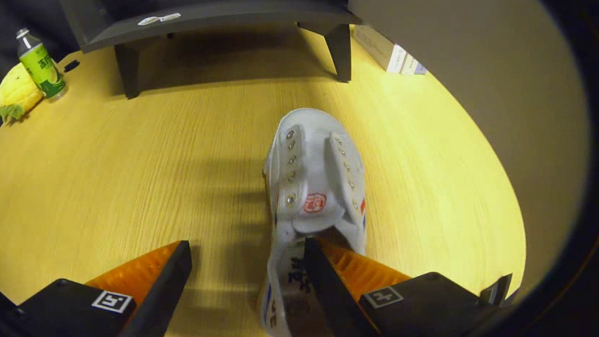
> How much deeper does the point at column 272, row 43 sit in the image than the point at column 167, row 196 (centimeters)? Just the number.
20.0
> Distance from camera: which is greater, the point at column 398, row 8 or the open cabinet at column 212, row 11?
open cabinet at column 212, row 11
> What's the length of the vector from the open cabinet at column 212, row 11 to the point at column 167, row 196 (centimeters)? Just the number.
24.7
> please estimate depth for the point at column 223, row 48
Measure in centimeters. Just the number.
38.8
> Which of the point at column 374, row 20 and the point at column 161, row 263 is the camera farther from?
point at column 374, row 20
> Could you check if the point at column 135, row 202 is closer to the camera than 30 cm? Answer yes or no.
yes
